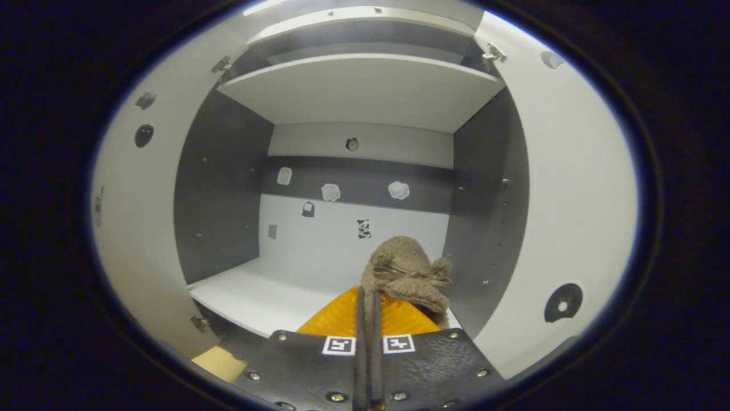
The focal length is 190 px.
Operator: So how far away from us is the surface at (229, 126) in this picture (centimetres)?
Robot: I'd say 26.2 cm.
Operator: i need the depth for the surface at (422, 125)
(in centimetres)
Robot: It's about 39.0 cm away.
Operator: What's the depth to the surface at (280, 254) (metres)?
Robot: Roughly 0.449 m from the viewpoint.
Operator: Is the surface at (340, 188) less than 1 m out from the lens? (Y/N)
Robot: Y
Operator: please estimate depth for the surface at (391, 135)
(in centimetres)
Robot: I'd say 41.2 cm.
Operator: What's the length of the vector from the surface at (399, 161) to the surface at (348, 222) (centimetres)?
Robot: 20.5 cm or so.
